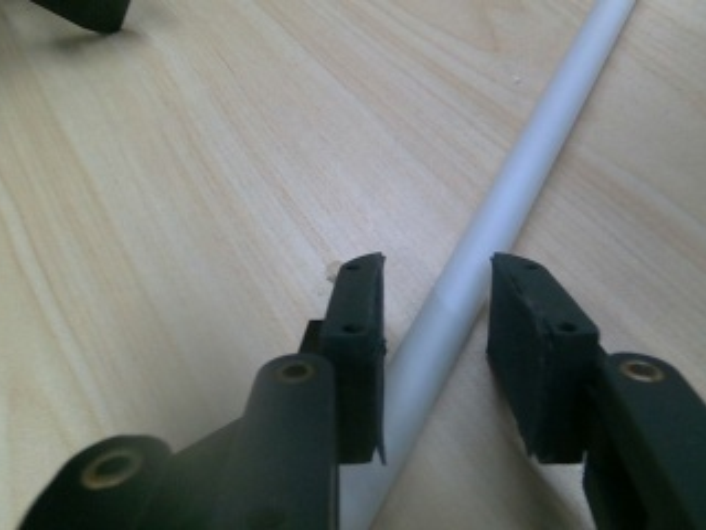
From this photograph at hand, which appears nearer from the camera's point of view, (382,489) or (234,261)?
(382,489)

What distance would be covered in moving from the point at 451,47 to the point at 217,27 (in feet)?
0.295

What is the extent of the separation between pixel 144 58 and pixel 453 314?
15.6 centimetres

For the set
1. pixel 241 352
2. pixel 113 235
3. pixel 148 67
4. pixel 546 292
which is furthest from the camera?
pixel 148 67

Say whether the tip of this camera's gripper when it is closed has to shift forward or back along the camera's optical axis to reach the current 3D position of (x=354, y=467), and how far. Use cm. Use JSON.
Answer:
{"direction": "back", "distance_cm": 2.6}

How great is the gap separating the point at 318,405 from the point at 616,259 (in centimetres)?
9.2

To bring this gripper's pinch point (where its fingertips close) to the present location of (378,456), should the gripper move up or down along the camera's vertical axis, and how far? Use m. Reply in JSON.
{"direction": "down", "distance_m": 0.029}

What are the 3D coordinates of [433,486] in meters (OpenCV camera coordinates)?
(0.017, 0.047, 0.100)

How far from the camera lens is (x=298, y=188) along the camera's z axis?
0.143m

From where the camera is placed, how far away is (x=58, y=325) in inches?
5.26

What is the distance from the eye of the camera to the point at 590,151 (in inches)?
5.21

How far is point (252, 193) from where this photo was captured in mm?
145

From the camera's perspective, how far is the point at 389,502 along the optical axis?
8.9cm

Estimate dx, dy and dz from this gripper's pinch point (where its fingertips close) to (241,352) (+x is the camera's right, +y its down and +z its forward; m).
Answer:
(-0.046, 0.015, 0.010)

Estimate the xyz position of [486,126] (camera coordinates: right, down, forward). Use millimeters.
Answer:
(41, -42, 142)

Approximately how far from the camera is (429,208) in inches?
5.22

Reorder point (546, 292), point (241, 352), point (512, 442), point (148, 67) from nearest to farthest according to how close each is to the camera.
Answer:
point (546, 292) → point (512, 442) → point (241, 352) → point (148, 67)

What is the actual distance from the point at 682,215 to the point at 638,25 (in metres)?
0.077

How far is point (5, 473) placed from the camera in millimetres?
117

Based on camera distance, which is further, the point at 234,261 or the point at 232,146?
the point at 232,146

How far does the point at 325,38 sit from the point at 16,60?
0.118 meters

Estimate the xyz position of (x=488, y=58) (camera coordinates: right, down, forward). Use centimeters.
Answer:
(4.5, -6.9, 15.6)

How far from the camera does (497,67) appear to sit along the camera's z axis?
15.3 centimetres

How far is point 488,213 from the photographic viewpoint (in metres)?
0.110

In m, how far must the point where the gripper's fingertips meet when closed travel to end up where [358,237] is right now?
0.030

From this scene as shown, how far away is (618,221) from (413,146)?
62 millimetres
